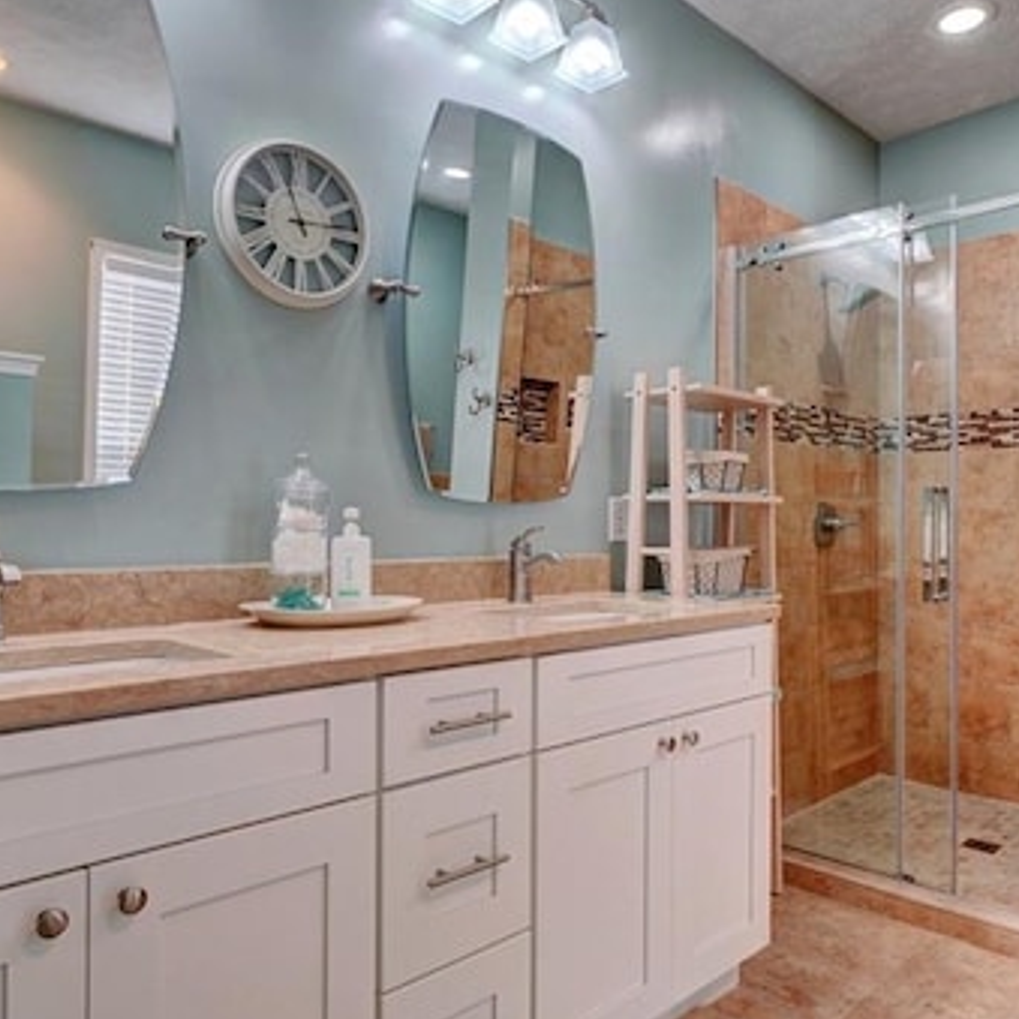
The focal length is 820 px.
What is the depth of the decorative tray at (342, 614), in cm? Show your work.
Opposite edges: (242, 613), (423, 604)
Real size ≈ 32.3 cm
Size in the image = √((423 − 242)² + (613 − 604)²) = 181 px
Distance from the camera = focal length × real size ÷ size in the image = 820 × 32.3 ÷ 181 = 146.3 cm
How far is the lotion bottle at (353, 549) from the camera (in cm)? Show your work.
Opposite edges: (350, 507), (350, 603)
Real size ≈ 18.6 cm
Size in the image = 603 − 507 = 96 px
Distance from the camera = focal length × real size ÷ size in the image = 820 × 18.6 ÷ 96 = 158.9 cm
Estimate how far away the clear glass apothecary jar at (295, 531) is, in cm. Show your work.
Opposite edges: (299, 453), (298, 609)
Real size ≈ 29.8 cm
Size in the image = √((299 − 298)² + (609 − 453)²) = 156 px
Distance from the camera = focal length × real size ÷ size in the image = 820 × 29.8 ÷ 156 = 156.6 cm
